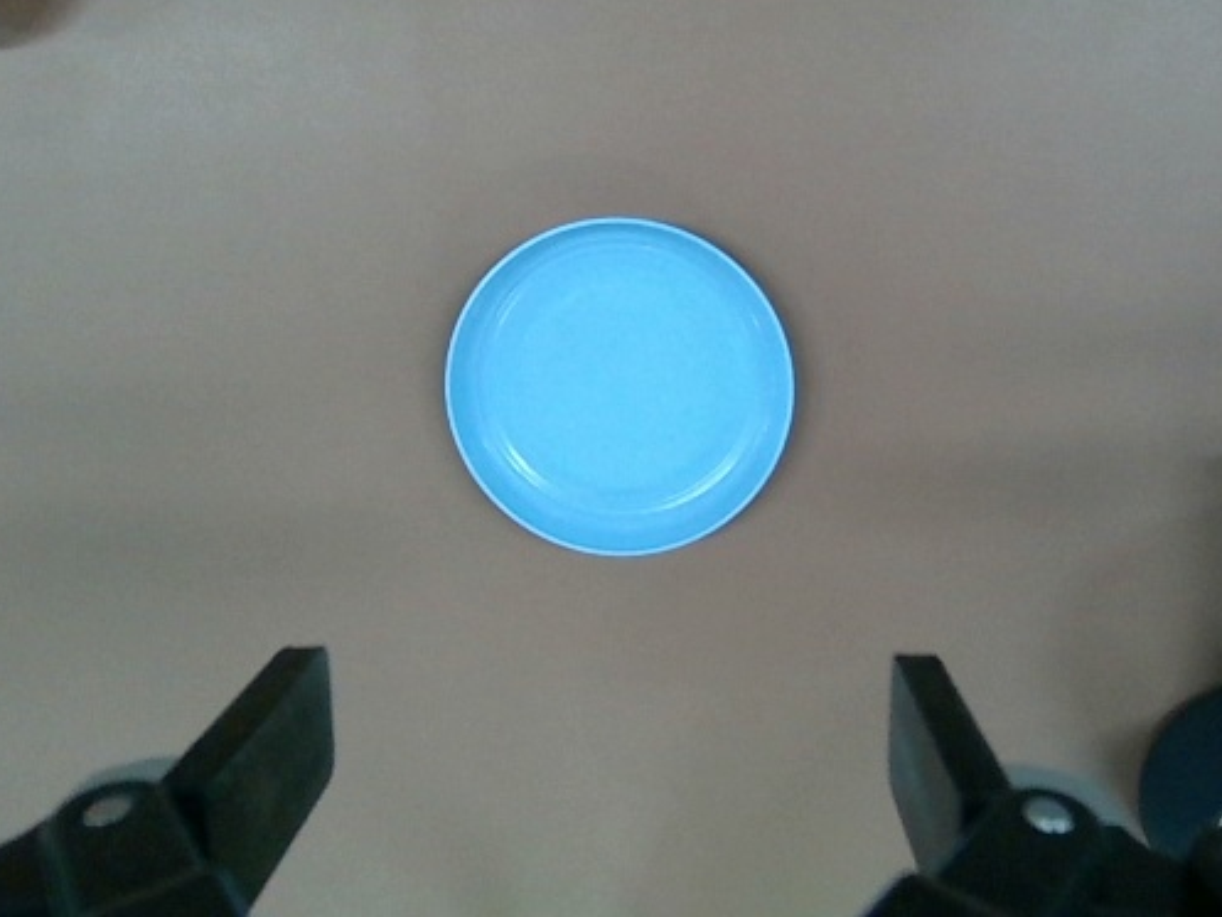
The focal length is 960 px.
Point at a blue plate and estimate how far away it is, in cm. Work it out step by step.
Location: (620, 387)
Edge pixels: (497, 264), (744, 511)
Span in the image = sqrt((744 - 497)^2 + (511 - 264)^2) = 349 px
Actual span ≈ 20.2 cm
Distance from the camera = focal length * actual span / span in the image = 960 * 20.2 / 349 = 55.6 cm
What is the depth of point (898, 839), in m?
0.621
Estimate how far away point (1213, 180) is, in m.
0.539
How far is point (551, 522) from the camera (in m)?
0.570
